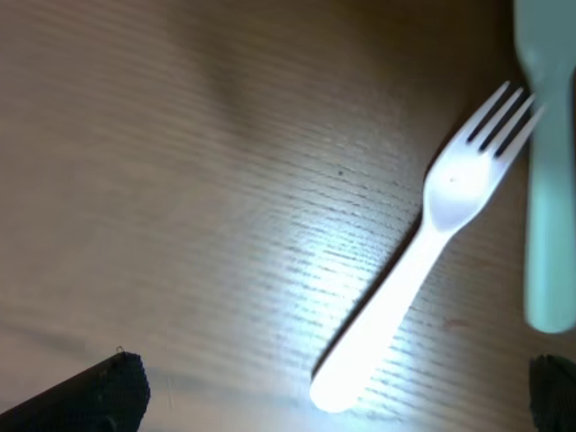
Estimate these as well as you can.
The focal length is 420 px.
Depth-wise, along the approach, the fork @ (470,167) lies in front of the fingers by 83 millimetres.
The up/down offset of the fork from the tool axis, in the gripper's frame, is 24 millimetres up.
Measured left/right from the fingertips, the fork sits 54 millimetres right.
